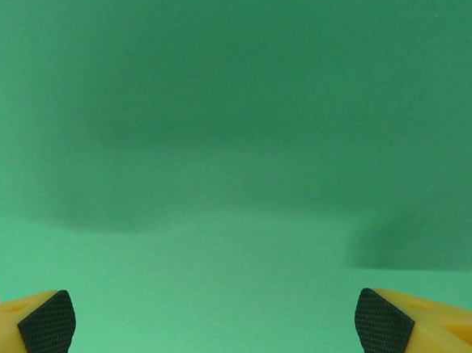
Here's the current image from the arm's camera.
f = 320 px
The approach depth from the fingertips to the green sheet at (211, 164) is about 2.1 cm.
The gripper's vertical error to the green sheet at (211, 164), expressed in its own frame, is 3.6 cm up.
